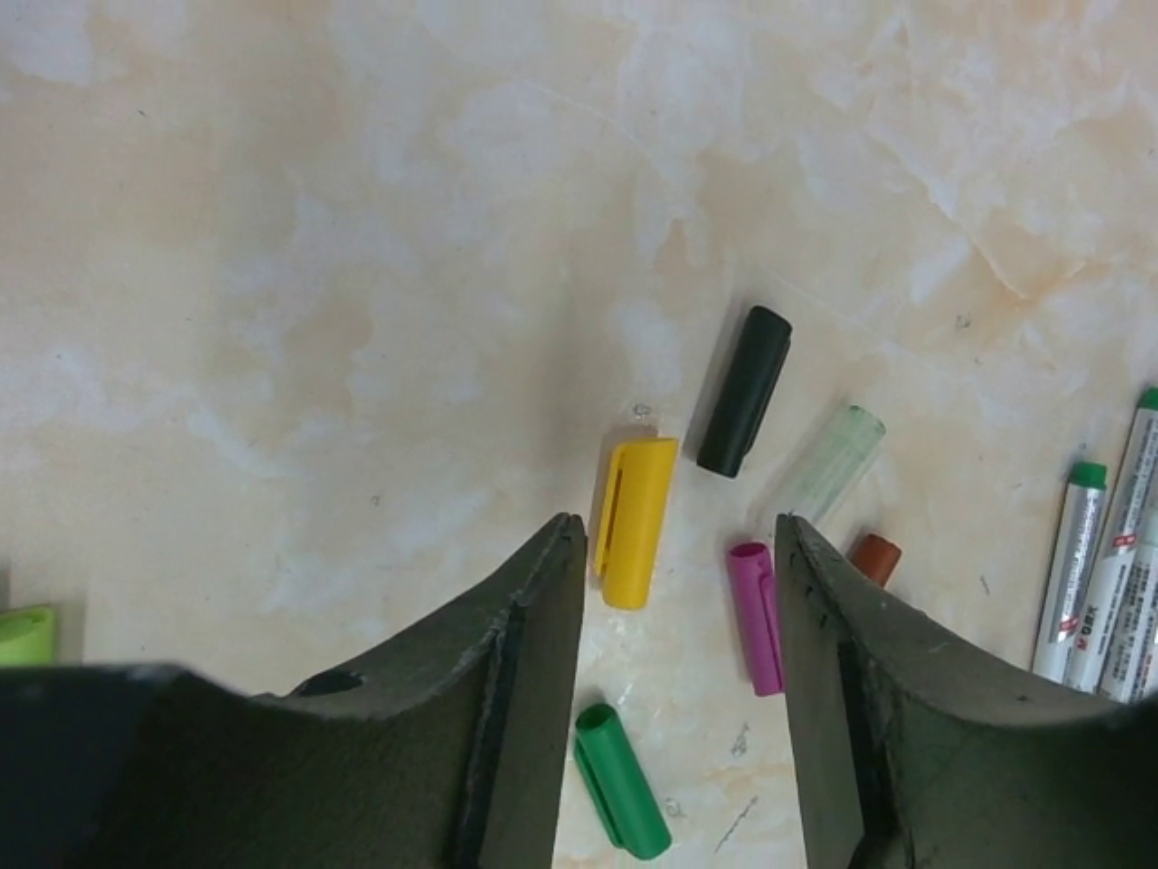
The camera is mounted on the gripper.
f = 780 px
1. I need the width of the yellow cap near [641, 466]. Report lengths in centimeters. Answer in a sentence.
To fit around the yellow cap near [641, 466], the fingers should spread 1.4 centimeters.
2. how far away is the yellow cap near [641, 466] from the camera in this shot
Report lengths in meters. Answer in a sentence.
The estimated depth of the yellow cap near [641, 466] from the camera is 0.183 meters.
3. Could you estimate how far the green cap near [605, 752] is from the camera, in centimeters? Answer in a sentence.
Looking through the camera, the green cap near [605, 752] is about 19.0 centimeters away.
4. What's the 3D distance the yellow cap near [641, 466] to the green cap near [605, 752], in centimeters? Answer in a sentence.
The direct distance between the yellow cap near [641, 466] and the green cap near [605, 752] works out to 7.1 centimeters.
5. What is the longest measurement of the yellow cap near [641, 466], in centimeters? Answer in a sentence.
The length of the yellow cap near [641, 466] is about 4.2 centimeters.
